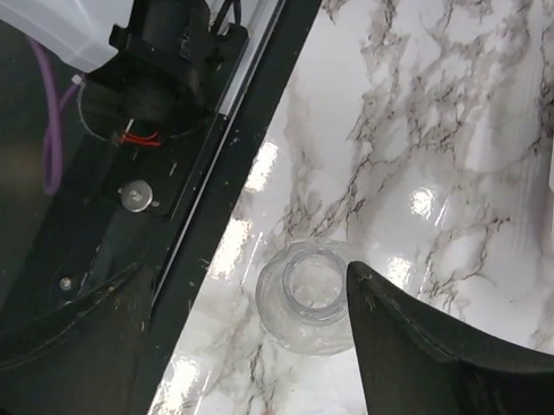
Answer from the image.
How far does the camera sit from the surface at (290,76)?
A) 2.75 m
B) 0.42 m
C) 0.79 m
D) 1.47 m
B
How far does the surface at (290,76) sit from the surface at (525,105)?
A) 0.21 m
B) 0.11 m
A
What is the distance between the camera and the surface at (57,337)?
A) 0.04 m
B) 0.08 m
B
